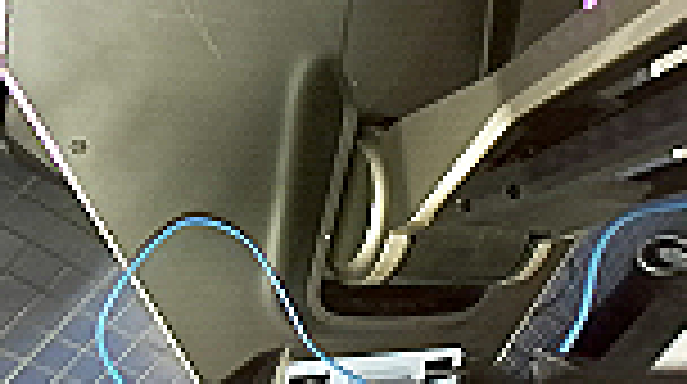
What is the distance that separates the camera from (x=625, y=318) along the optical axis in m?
1.14

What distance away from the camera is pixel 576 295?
1.10 meters

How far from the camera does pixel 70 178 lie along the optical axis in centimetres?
26.8

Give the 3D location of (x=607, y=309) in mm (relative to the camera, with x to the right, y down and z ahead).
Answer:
(785, 349, 1180)

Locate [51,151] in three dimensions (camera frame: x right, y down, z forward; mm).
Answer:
(-190, -26, 262)

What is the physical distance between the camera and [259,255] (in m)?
0.33

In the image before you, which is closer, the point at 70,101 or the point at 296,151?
the point at 70,101

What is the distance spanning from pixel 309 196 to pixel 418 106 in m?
0.16

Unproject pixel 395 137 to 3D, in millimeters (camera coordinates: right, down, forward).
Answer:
(36, -38, 283)

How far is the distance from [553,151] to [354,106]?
0.15 m

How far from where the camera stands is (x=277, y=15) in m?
0.32

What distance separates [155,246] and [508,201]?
0.24m

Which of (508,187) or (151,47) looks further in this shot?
(151,47)

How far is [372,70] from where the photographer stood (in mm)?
389

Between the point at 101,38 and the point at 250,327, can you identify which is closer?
the point at 101,38

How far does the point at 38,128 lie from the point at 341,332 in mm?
282

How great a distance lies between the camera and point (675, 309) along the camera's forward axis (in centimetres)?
98.9

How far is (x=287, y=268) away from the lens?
338 mm

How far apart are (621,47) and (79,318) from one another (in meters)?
0.69

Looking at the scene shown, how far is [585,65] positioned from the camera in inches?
7.42

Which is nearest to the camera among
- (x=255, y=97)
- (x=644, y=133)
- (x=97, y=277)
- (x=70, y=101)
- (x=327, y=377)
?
(x=644, y=133)

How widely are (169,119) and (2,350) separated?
20.07 inches

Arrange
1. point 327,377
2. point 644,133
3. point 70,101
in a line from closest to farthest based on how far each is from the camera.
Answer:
point 644,133
point 70,101
point 327,377
